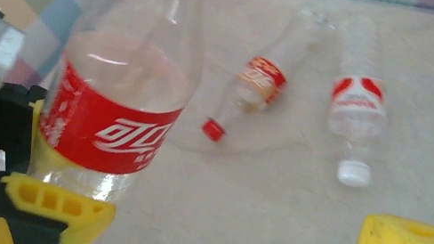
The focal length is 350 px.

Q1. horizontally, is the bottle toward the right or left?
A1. left

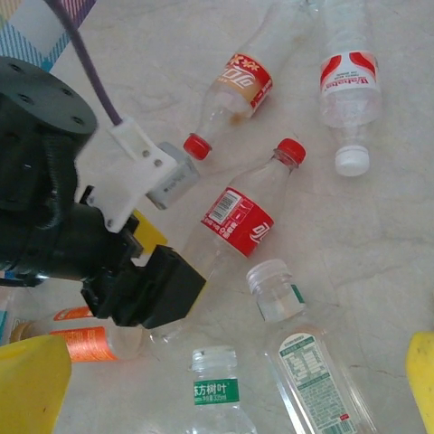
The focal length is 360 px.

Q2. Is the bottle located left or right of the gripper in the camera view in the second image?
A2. right

